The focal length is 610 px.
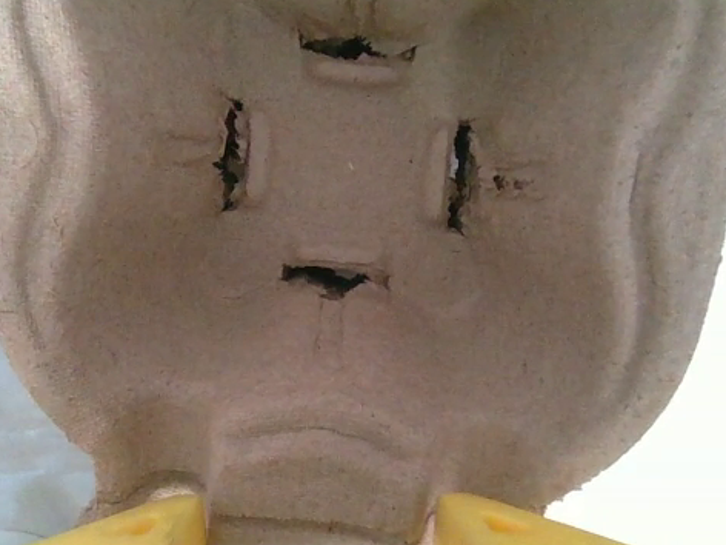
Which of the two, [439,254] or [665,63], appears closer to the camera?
[665,63]

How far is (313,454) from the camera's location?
0.285ft

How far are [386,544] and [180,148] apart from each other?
7.2 cm

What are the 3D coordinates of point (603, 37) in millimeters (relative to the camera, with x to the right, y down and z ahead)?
(34, -34, 90)

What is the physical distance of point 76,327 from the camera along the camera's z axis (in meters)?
0.089

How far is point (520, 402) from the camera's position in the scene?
3.72 inches

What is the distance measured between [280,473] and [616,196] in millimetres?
63

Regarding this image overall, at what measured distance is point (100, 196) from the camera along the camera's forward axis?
89 millimetres

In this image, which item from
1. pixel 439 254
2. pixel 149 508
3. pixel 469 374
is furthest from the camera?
pixel 439 254

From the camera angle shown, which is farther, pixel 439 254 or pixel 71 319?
pixel 439 254

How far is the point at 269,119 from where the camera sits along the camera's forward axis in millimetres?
118

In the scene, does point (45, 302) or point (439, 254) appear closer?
point (45, 302)

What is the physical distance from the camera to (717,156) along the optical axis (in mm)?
84

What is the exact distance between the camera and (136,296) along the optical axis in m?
0.098

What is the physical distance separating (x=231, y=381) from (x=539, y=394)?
0.048m

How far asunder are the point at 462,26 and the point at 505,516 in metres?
0.081

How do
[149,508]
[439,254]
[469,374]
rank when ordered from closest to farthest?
[149,508]
[469,374]
[439,254]

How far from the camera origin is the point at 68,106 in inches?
3.33

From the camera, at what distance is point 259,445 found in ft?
0.286

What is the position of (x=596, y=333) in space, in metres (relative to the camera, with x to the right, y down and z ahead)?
(0.035, 0.009, 0.092)

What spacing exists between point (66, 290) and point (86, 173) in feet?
0.058

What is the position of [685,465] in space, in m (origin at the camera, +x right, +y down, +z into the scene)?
(0.089, 0.054, 0.172)
